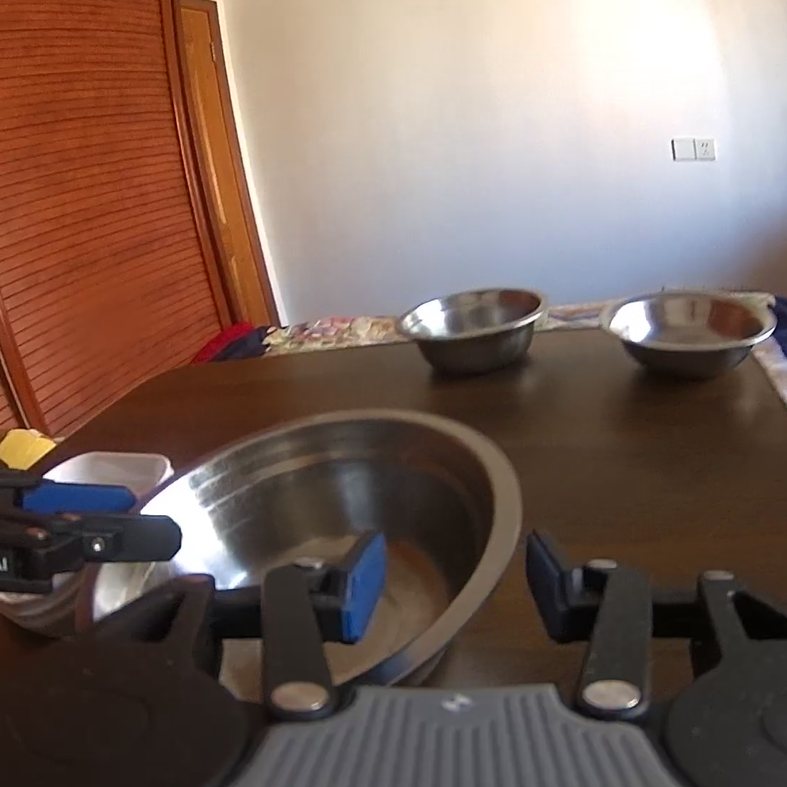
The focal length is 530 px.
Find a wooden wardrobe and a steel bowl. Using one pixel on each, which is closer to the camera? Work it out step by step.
Wooden wardrobe: at (52, 272), depth ≈ 81.8 cm
Steel bowl: at (489, 346), depth ≈ 38.9 cm
Depths: 38.9 < 81.8
Closer: steel bowl
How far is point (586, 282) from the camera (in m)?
2.024
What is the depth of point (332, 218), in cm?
215.4
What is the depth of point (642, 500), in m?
0.244
